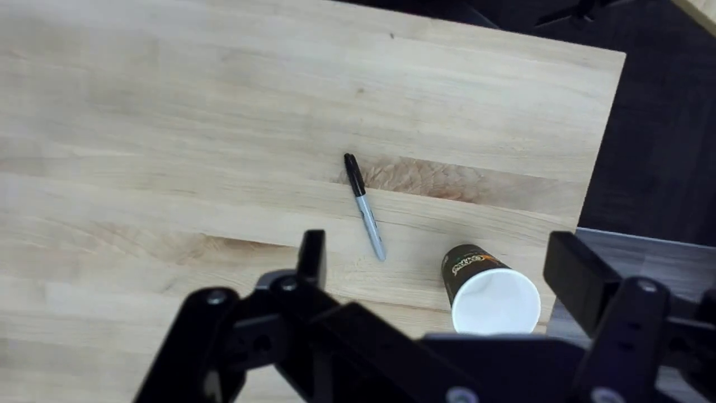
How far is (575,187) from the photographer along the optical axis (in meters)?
0.488

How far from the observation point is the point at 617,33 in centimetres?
124.8

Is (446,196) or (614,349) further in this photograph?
(446,196)

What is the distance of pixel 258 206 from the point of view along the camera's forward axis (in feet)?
1.573

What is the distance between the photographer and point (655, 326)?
9.2 centimetres

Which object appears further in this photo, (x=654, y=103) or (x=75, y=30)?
(x=654, y=103)

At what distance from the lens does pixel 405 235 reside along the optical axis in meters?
0.495

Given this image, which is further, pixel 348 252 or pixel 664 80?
pixel 664 80

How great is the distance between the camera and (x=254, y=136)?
460mm

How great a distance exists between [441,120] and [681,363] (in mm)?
375

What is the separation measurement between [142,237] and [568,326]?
152.3 centimetres

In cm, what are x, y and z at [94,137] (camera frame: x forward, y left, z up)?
(45.4, 29.4, 7.2)

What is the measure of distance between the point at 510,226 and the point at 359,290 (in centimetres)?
19.9

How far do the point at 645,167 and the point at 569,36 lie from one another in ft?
1.660

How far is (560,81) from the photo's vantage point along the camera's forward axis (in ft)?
1.504

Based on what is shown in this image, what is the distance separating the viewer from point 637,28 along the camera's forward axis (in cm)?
124.5

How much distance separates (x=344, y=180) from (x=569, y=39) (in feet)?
3.660

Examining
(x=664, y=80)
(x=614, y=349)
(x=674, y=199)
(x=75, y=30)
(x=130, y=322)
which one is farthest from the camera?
(x=674, y=199)

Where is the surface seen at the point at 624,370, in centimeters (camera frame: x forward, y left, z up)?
(7.6, -4.9, -3.1)

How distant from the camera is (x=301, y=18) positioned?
43.4 centimetres

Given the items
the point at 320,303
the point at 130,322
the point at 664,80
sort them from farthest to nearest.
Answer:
the point at 664,80 → the point at 130,322 → the point at 320,303

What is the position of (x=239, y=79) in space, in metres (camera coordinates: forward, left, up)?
(0.446, 0.132, 0.133)

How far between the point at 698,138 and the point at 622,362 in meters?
1.657
